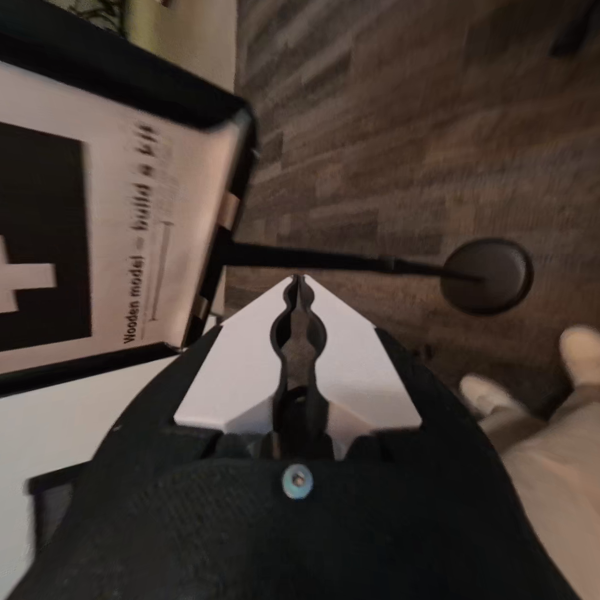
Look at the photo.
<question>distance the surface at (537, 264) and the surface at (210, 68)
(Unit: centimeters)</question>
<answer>293.1 cm</answer>
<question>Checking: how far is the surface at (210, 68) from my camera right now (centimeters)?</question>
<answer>233.9 cm</answer>
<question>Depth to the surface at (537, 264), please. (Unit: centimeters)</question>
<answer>73.8 cm</answer>
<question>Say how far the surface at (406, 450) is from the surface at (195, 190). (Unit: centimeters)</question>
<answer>18.6 cm</answer>
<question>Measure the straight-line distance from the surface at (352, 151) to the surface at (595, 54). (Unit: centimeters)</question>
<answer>74.4 cm</answer>
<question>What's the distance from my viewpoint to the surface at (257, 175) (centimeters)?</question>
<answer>180.0 cm</answer>
